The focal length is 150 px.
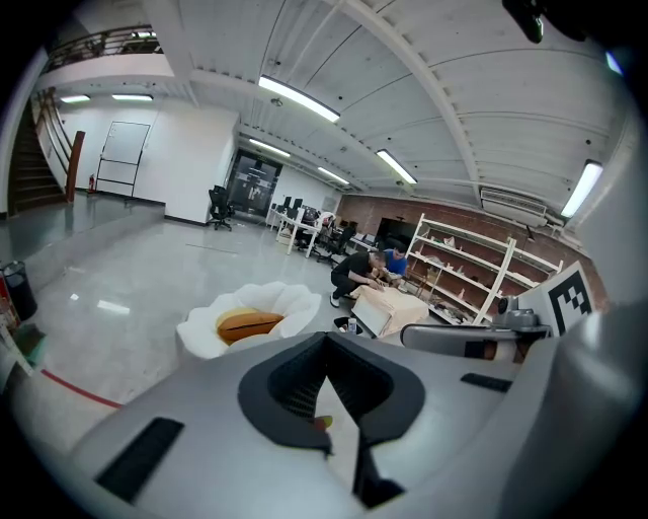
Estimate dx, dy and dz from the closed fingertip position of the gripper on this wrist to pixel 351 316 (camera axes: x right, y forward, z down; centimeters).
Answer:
(32.4, 165.5, 64.7)

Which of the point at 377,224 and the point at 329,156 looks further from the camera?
the point at 377,224

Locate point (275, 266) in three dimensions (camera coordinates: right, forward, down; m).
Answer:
(-0.809, 2.495, 0.123)

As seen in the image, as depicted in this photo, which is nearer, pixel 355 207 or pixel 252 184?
pixel 252 184

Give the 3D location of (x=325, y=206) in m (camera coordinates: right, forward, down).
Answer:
(0.052, 6.234, -2.205)

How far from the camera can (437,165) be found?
2.352 m

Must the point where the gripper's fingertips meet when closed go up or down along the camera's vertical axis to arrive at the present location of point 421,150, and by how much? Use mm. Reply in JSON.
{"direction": "up", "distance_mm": 2036}

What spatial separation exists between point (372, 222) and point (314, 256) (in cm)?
259.7

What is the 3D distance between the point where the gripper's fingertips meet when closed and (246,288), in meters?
1.169

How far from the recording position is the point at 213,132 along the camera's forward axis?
2.386 m

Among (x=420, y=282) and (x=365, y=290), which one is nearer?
(x=365, y=290)

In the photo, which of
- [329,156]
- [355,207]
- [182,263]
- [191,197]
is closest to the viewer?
[182,263]

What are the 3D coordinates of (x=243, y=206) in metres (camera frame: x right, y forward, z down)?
(-2.939, 5.049, -1.912)

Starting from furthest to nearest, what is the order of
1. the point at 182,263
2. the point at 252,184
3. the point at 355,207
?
the point at 355,207, the point at 252,184, the point at 182,263

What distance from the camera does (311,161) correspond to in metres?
4.290

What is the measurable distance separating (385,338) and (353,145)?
11.324ft

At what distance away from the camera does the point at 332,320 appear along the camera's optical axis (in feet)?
5.174

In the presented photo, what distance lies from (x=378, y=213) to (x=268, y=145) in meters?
3.951

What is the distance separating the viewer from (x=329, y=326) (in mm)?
1448

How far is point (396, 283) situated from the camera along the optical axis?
230.6 cm

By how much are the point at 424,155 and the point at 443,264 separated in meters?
2.240

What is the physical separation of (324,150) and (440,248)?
3.993 metres

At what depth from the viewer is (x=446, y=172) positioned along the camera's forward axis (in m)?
2.415

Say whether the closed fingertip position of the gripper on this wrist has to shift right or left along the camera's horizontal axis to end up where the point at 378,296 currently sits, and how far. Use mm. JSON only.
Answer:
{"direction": "right", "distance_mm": 566}

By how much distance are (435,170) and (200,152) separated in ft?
16.749

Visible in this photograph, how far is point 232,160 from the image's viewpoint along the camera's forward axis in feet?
14.058

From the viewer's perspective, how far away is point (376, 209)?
5.081 m
